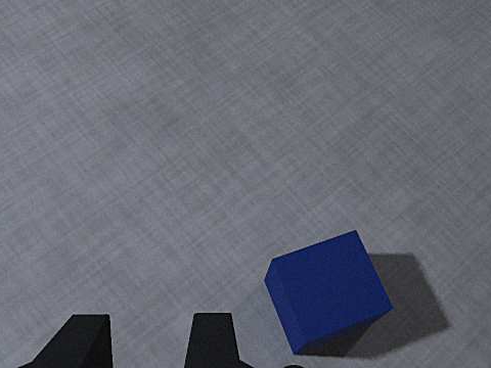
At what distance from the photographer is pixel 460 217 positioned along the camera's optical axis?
25.0 cm

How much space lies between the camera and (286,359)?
8.62 inches

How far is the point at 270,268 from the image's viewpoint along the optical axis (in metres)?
0.213

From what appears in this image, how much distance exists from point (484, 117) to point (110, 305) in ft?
0.624

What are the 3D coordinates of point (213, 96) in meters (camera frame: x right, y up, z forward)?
(-0.015, 0.040, 0.266)

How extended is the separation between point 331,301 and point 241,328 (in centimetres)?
4.1

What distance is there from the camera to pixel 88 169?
0.807 ft

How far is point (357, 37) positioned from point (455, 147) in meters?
0.074

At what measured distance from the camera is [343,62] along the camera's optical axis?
28.0 centimetres

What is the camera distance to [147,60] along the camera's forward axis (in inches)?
10.71

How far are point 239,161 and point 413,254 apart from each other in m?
0.084

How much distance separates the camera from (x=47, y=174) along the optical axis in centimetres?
24.4

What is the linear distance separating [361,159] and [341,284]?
74 millimetres

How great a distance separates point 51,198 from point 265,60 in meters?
0.117

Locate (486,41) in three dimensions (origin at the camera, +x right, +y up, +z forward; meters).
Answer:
(0.123, 0.073, 0.293)

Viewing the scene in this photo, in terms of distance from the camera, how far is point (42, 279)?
22.5 cm

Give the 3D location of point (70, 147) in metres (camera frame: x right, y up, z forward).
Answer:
(-0.075, 0.016, 0.250)

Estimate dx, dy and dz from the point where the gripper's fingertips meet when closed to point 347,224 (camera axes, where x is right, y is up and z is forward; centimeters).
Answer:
(6.4, 2.4, 11.1)

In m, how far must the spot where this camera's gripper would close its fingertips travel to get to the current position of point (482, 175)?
0.185

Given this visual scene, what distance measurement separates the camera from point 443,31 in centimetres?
29.3
